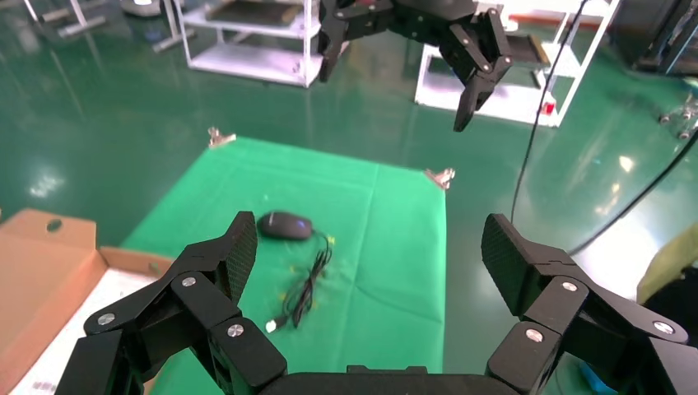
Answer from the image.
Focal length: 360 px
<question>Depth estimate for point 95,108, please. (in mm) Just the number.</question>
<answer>2234</answer>
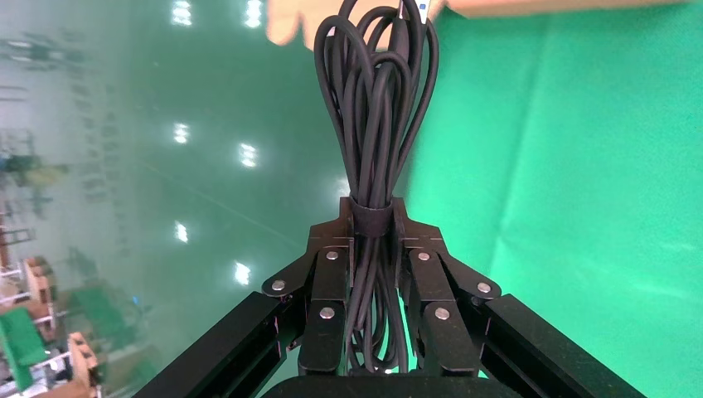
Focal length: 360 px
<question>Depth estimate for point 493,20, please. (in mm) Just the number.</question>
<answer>343</answer>
